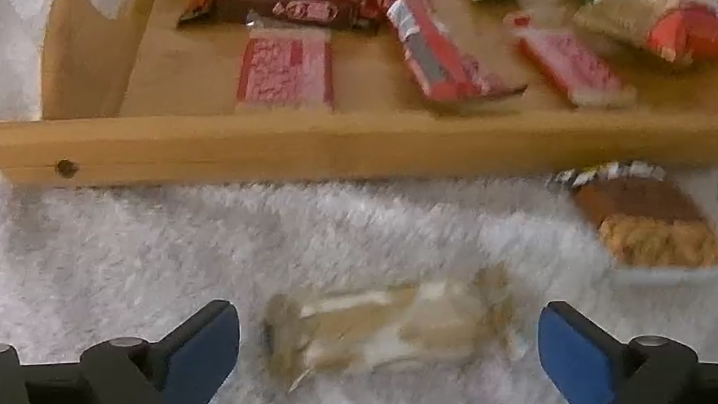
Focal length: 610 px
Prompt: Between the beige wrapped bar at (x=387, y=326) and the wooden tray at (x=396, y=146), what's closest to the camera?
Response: the beige wrapped bar

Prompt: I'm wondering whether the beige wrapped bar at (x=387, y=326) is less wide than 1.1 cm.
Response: no

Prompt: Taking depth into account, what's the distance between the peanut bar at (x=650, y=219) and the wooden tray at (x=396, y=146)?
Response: 8.7 cm

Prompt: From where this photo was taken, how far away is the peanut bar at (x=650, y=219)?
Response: 18.7 cm

